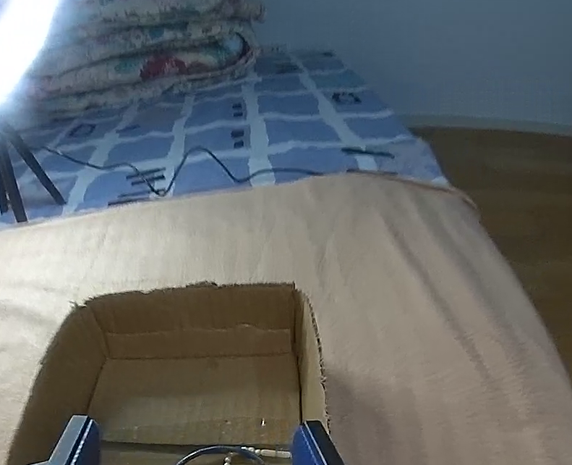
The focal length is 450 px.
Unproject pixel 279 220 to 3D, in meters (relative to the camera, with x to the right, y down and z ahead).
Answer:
(-0.007, -0.013, 0.490)

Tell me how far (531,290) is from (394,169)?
512 millimetres

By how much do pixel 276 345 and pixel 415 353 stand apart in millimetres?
109

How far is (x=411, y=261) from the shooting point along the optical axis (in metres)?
0.422

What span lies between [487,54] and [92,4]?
138.4cm

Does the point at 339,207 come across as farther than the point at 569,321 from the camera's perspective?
No

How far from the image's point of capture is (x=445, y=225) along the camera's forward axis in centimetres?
48.1

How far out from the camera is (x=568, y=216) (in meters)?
1.135

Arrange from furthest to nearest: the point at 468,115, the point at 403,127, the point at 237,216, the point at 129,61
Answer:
the point at 468,115
the point at 129,61
the point at 403,127
the point at 237,216

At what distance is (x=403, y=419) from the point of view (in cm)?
27.7

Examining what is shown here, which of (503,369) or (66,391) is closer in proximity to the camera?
(66,391)

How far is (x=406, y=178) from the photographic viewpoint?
572 millimetres

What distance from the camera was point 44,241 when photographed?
491 millimetres

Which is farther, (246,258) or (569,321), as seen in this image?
(569,321)

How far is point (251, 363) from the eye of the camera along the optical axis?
0.316 m

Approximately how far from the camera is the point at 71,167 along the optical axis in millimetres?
730

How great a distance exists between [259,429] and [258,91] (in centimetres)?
87.4

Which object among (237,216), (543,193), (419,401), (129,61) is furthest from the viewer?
(543,193)

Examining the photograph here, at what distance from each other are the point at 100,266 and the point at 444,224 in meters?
0.379

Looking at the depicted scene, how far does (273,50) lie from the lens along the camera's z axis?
57.72 inches

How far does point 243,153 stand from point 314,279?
34.9 centimetres

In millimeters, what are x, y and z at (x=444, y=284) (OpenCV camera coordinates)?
(148, 42, 393)

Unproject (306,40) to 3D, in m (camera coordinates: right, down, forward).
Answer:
(0.097, -0.671, 1.462)
